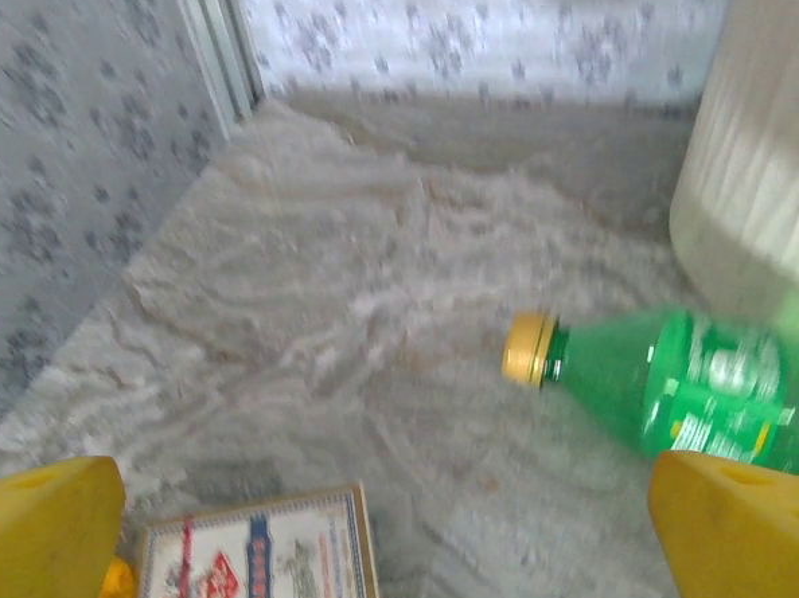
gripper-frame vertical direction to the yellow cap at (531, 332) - down
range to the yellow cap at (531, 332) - 218mm
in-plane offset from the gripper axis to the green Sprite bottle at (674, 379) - 103mm to the right; 37mm down
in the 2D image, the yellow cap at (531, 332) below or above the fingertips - above
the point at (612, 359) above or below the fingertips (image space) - above
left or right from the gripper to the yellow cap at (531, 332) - right
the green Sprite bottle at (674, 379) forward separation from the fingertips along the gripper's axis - 84mm
